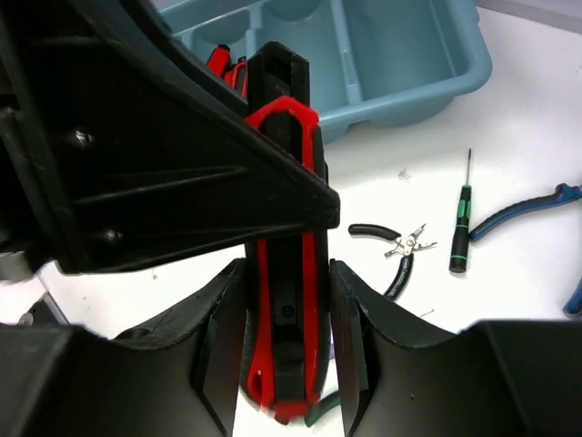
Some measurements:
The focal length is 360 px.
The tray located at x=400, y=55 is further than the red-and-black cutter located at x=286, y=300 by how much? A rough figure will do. Around 33 cm.
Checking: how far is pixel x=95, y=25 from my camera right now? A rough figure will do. Around 8 cm.
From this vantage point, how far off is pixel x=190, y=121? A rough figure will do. Around 10 cm.
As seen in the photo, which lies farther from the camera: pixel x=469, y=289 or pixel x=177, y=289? Pixel x=177, y=289.
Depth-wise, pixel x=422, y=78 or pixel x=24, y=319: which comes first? Pixel x=422, y=78.
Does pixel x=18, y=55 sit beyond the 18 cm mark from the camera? No.
